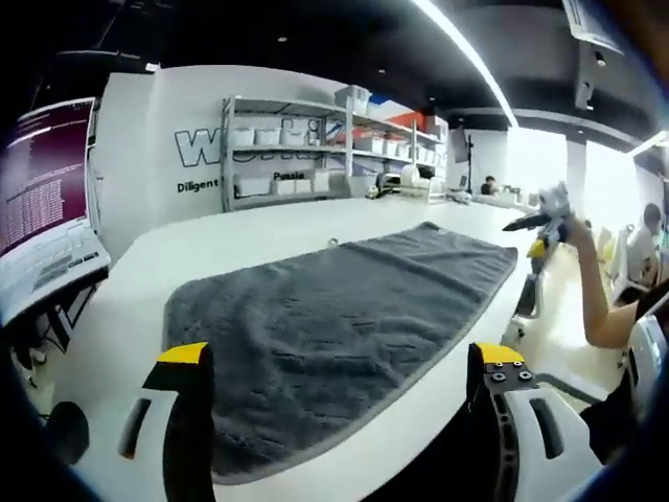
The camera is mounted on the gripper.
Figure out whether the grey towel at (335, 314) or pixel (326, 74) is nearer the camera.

The grey towel at (335, 314).

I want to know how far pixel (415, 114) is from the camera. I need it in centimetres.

434.1 centimetres.

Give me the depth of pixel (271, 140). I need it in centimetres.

223.2 centimetres.

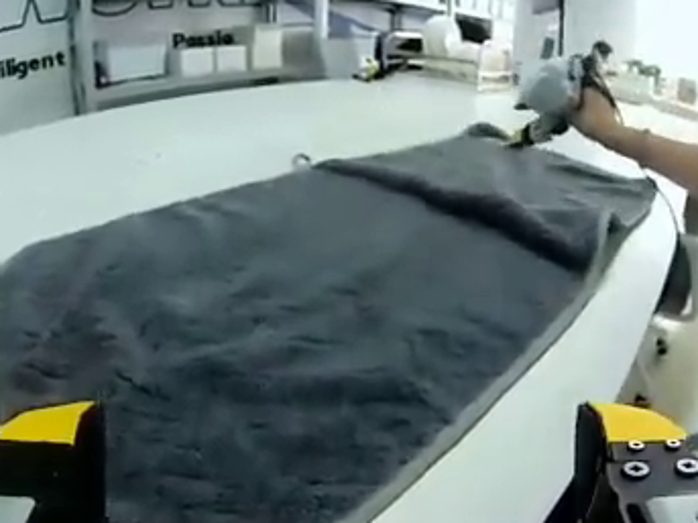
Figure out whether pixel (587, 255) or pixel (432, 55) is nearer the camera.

Pixel (587, 255).

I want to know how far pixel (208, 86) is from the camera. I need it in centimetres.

253.4 centimetres.

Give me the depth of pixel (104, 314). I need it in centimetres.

23.3 centimetres.

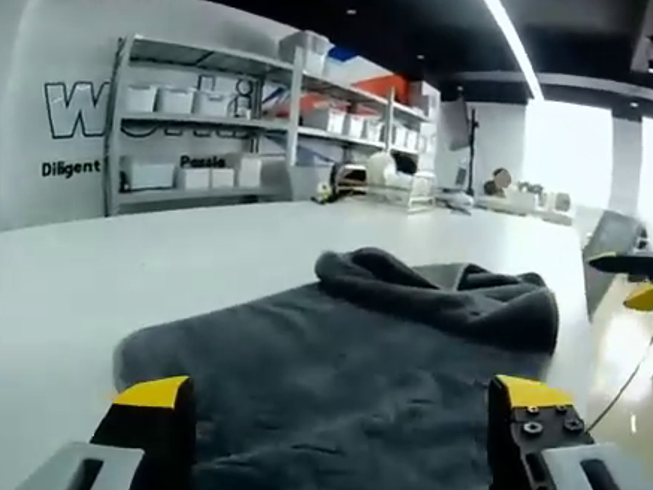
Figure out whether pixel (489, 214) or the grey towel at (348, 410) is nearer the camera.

The grey towel at (348, 410).

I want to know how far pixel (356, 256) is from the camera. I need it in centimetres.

44.8 centimetres.

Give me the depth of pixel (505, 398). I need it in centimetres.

8.7 centimetres.

